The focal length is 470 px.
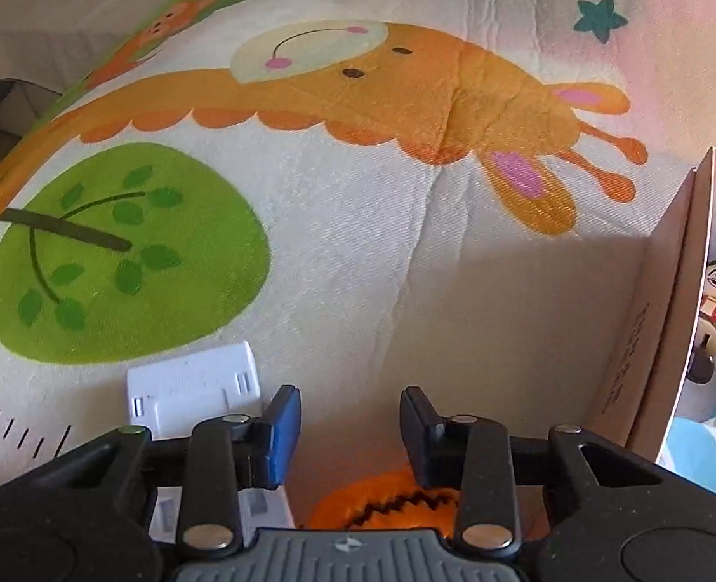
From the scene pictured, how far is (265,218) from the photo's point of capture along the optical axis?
8.63 inches

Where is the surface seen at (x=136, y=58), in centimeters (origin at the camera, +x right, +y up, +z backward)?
(-25.2, 26.6, -45.2)

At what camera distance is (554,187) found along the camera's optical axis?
9.21 inches

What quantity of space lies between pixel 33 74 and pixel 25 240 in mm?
770

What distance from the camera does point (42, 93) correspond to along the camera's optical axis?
0.75 metres

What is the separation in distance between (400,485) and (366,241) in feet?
0.40

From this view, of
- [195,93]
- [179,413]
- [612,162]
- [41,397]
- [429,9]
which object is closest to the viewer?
[179,413]

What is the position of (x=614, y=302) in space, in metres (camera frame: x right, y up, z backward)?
(0.119, -0.006, -0.196)

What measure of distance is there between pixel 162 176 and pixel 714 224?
0.928ft

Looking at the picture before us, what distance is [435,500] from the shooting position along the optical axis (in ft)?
0.38

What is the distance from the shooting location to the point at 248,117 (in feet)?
0.85

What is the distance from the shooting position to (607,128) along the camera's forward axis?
0.27m

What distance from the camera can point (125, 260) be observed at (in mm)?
206

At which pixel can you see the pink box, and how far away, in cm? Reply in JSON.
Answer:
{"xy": [658, 364], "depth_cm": 12.3}

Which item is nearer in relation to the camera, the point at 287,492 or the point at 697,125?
the point at 287,492

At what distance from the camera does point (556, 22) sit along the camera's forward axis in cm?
32.5

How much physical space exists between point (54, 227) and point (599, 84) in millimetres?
380

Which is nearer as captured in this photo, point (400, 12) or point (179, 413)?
point (179, 413)
